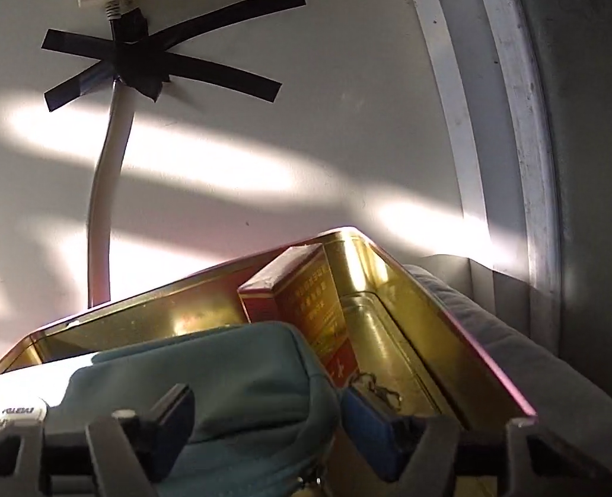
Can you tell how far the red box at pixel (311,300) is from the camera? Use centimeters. 23.4 centimetres
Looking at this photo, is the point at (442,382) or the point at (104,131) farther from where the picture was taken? The point at (104,131)
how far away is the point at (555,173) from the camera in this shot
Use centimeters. 34.1 centimetres
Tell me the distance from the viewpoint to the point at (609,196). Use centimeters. 29.0 centimetres
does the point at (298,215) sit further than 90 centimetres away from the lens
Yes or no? No
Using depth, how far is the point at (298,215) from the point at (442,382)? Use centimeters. 22.3 centimetres
